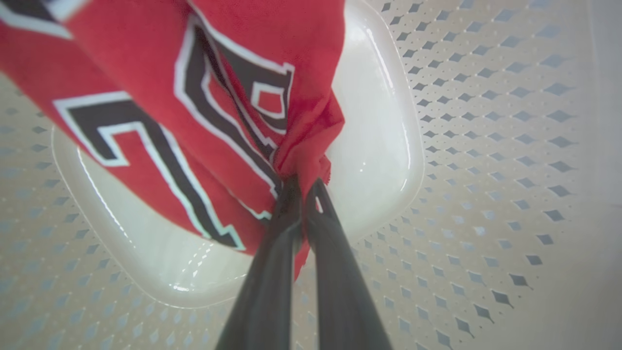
[request] Estimate the distance that separates point column 388, row 307 and the basket floor at column 378, row 146. Use inches. No need to be exact. Answer in JSON.
[reply] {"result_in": 5}
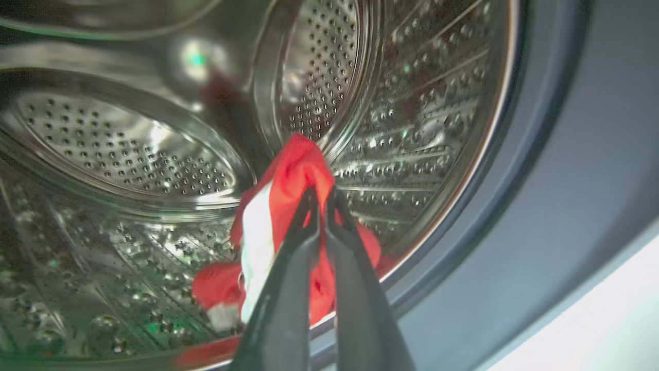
[request] Estimate the distance that separates point column 548, row 205 and point column 512, row 277. Use inches. No need to be exact. Answer in JSON.
[reply] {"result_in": 2}
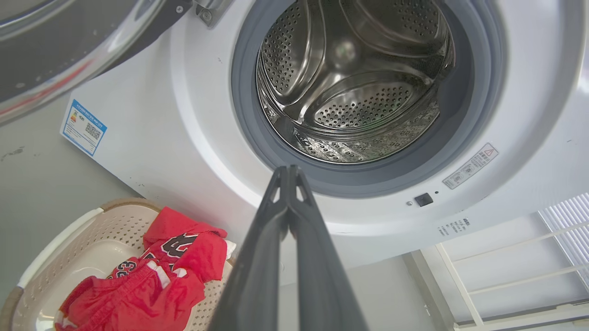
[request] Estimate the distance that separates point column 243, row 82 and the red clothes at column 138, row 299. Use inches. No need to be exact. Answer in JSON.
[reply] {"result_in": 13}
